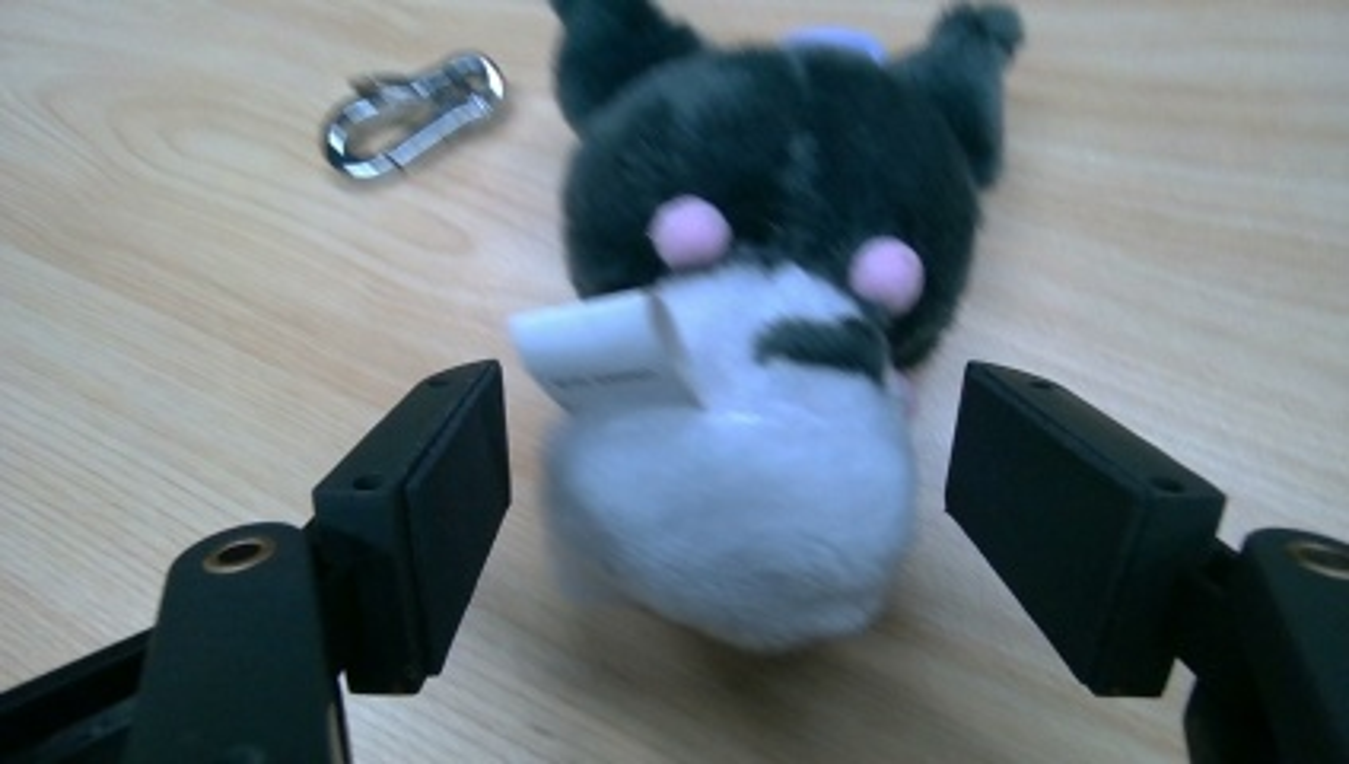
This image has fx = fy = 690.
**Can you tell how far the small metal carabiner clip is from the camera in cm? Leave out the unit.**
18.1

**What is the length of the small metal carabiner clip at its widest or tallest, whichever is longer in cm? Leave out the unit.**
4.7

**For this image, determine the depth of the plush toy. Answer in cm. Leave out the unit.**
10.4

